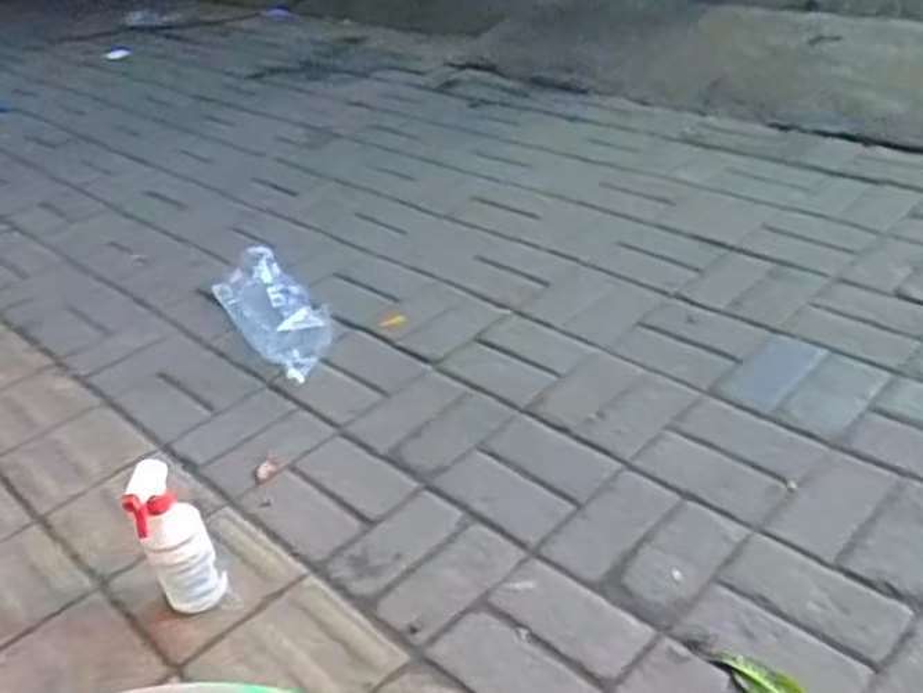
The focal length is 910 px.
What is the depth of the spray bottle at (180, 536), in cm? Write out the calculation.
Edges: (138, 462), (208, 610)
Actual size ~ 19.3 cm
Apparent size = sqrt((208 - 138)**2 + (610 - 462)**2) = 164 px
Depth = focal length * actual size / apparent size = 910 * 19.3 / 164 = 107.1 cm
